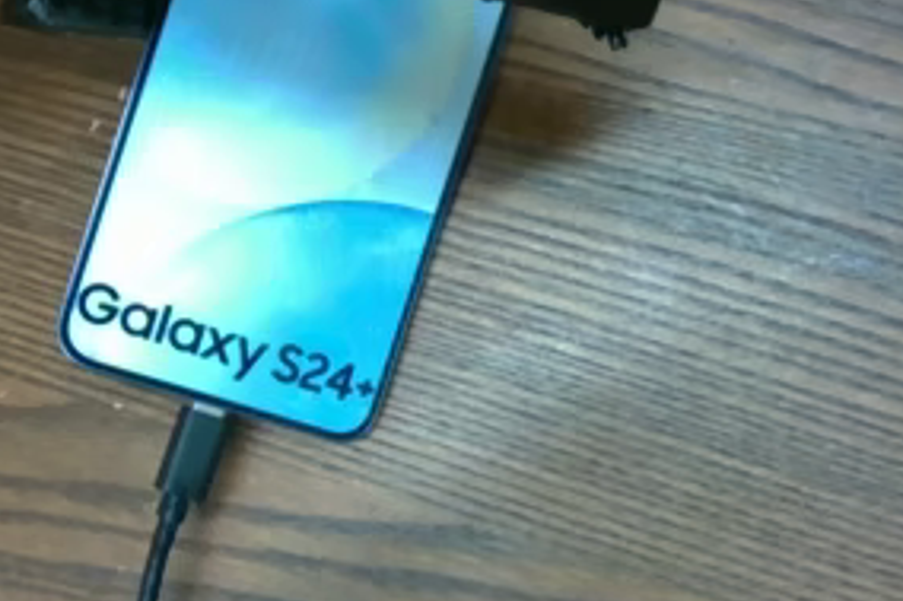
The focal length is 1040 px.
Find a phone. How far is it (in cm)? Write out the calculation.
Pixel: (303, 109)
Edges: (122, 129), (437, 230)
Size in the image = sqrt((437 - 122)^2 + (230 - 129)^2) = 331 px
Real size: about 7.7 cm
Distance from the camera = focal length * real size / size in the image = 1040 * 7.7 / 331 = 24.2 cm
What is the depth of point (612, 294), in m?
0.239
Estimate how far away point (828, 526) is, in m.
0.228
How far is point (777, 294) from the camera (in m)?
0.232
